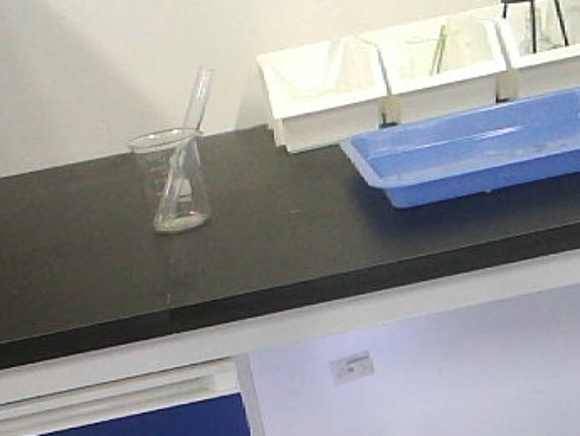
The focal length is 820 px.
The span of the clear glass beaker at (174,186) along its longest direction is 119 mm.
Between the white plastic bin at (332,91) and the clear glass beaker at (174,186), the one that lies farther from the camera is the white plastic bin.
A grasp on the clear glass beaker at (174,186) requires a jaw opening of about 63 mm.
